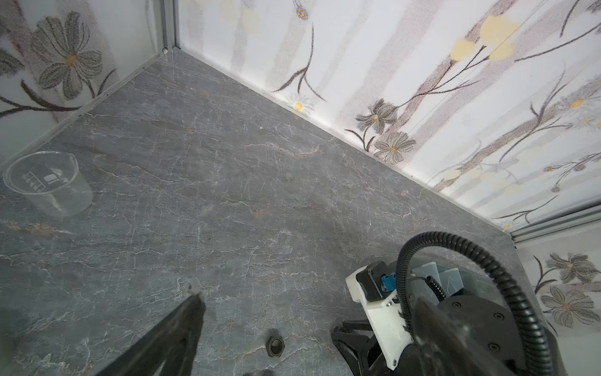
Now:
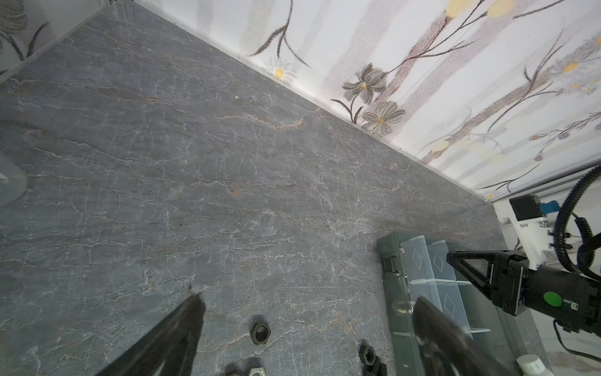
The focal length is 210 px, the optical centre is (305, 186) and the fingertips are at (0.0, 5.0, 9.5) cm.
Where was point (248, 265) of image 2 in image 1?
[266, 280]
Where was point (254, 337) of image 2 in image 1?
[269, 350]
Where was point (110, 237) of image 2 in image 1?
[151, 247]
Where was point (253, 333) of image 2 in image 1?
[268, 346]
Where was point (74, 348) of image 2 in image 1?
[117, 342]
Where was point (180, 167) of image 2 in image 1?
[211, 188]
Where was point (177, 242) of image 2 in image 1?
[206, 254]
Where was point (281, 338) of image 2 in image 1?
[294, 354]
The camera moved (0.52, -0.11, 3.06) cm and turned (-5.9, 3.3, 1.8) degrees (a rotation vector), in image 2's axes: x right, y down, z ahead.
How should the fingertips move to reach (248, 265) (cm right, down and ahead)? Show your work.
Same point in image 1: (266, 280)
Lens distortion: small, but non-square pixels can throw off triangulation
Depth ≈ 27.8 cm
Right of the camera ≈ -7.5 cm
Down from the camera ≈ 9.9 cm
Offset = (right, down, depth) − fingertips = (-7.5, 9.9, 27.8) − (0.0, 5.0, 9.5) = (-7.5, 4.9, 18.3) cm
If I closed now, would that point be between the fingertips? no
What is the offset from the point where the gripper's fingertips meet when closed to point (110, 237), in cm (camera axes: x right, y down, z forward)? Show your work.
Same point in image 1: (151, 247)
Lens distortion: small
Corrected for the turn = (151, 247) rotated by (5.9, -3.3, -1.8) degrees = (138, 231)
Parallax in x = 138 − 110 = 28 px
Pixels from centre = 138 − 305 = -167 px
Depth = (focal length × move right − pixels from centre × move ahead) ÷ parallax = (210 × 0.52 − (-167) × 3.06) ÷ 28 = (109.2 − (-511.02)) ÷ 28 = 620.22 ÷ 28 = 22.2 cm
Right of the camera ≈ -20.7 cm
Down from the camera ≈ 5.1 cm
Offset = (right, down, depth) − fingertips = (-20.7, 5.1, 22.2) − (0.0, 5.0, 9.5) = (-20.7, 0.1, 12.7) cm
If I closed now, would that point be between the fingertips? no
